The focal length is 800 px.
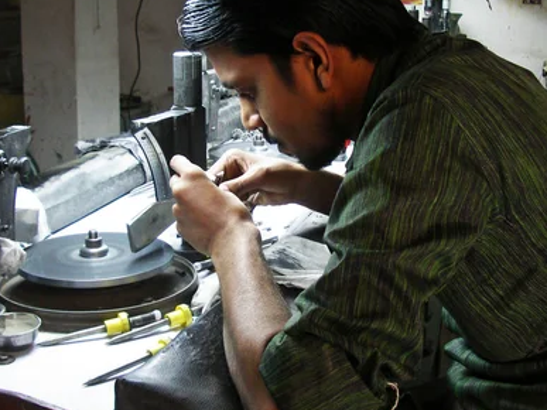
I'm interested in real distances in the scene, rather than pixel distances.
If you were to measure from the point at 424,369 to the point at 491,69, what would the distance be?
0.91 m

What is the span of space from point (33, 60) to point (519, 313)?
433cm

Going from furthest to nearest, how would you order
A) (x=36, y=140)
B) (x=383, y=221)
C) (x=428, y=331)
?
(x=36, y=140) → (x=428, y=331) → (x=383, y=221)

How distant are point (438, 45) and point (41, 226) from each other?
48.0 inches

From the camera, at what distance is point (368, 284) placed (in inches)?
39.7

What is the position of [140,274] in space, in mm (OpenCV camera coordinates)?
(-281, 148, 1695)

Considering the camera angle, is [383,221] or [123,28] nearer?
[383,221]

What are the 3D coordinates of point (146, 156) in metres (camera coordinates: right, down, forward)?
(-0.31, -0.12, 1.97)

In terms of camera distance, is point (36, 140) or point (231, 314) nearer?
point (231, 314)

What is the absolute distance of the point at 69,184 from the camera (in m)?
2.34

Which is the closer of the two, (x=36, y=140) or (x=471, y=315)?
(x=471, y=315)

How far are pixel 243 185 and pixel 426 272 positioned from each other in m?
0.95

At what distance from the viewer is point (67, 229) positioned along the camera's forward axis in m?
2.24

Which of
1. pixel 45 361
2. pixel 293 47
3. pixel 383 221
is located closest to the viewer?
pixel 383 221

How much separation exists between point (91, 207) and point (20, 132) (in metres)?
0.85

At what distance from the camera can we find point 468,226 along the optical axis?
104 centimetres

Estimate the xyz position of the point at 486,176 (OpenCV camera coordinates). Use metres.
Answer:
(0.28, -0.04, 1.05)

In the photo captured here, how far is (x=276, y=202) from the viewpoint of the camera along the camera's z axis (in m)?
1.99

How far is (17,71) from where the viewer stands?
18.8 ft

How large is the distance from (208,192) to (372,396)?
59 centimetres

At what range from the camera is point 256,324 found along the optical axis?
3.77ft

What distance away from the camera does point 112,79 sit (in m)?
5.22

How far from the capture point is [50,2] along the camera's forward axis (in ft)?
15.7
